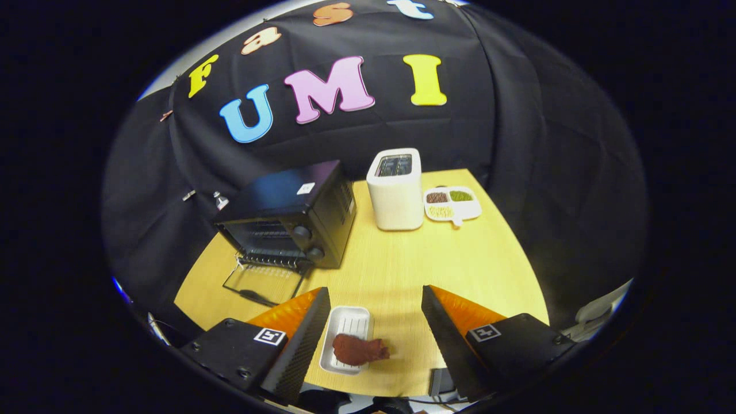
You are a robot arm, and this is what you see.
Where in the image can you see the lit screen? No lit screen in view, so I can't say.
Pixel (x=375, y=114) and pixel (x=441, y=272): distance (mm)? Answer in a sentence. Measured in 3D, the distance from pixel (x=375, y=114) to pixel (x=441, y=272) is 705 millimeters.
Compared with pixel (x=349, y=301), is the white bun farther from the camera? I can't answer that: there isn't a white bun in the photo.
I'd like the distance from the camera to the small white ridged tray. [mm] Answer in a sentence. The small white ridged tray sits 267 millimeters from the camera.
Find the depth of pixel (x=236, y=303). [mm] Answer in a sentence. The estimated depth of pixel (x=236, y=303) from the camera is 345 millimeters.
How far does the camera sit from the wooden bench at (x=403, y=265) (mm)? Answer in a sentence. The distance between the camera and the wooden bench at (x=403, y=265) comes out to 379 millimeters.
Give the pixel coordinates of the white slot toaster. (x=395, y=192)
